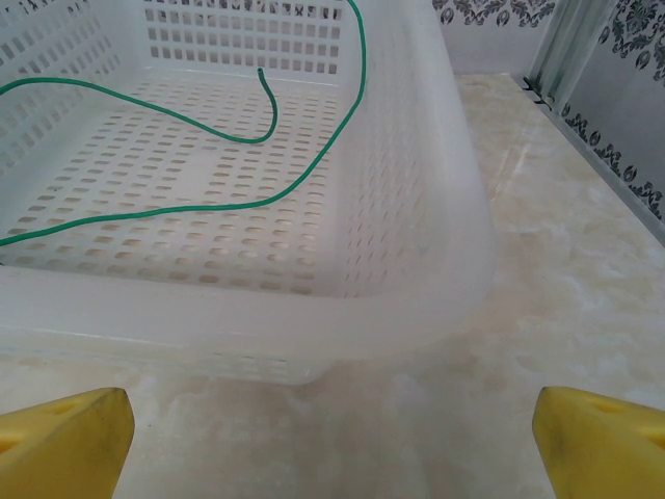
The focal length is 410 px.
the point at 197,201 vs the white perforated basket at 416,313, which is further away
The point at 197,201.
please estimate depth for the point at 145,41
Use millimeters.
~344 mm.
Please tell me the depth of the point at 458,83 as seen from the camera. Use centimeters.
~40.3 cm.
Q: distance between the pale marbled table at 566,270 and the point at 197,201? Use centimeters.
~22.3 cm.
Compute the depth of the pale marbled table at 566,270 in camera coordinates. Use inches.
~9.3 in.
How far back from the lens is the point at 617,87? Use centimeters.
~38.1 cm.
